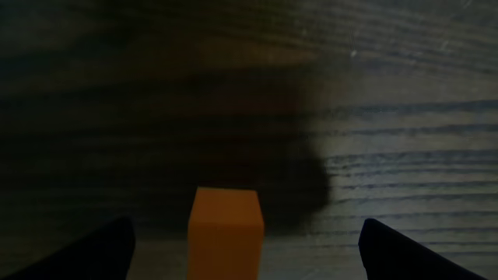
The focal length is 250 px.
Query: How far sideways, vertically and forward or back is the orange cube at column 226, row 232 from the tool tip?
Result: 0.6 cm to the left, 1.0 cm up and 0.9 cm back in the gripper frame.
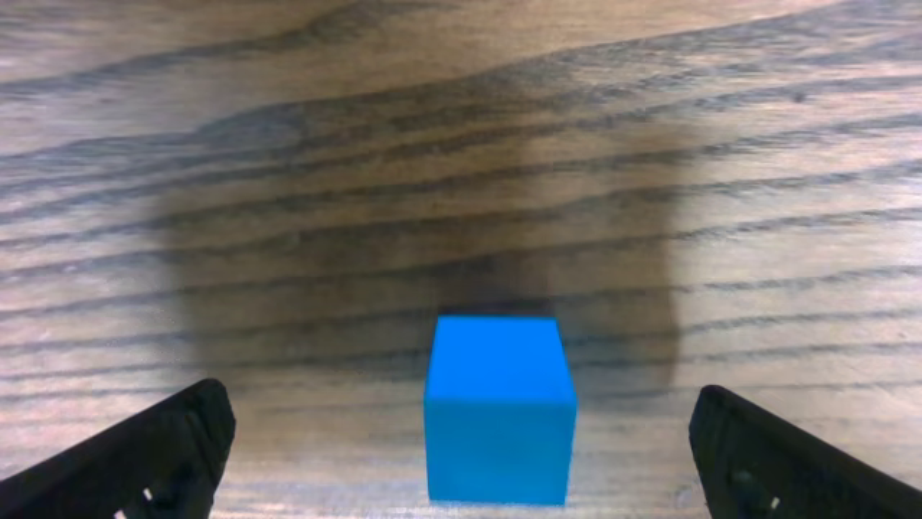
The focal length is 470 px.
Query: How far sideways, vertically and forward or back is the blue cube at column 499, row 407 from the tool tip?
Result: 0.7 cm to the right, 1.6 cm up and 1.5 cm back in the gripper frame.
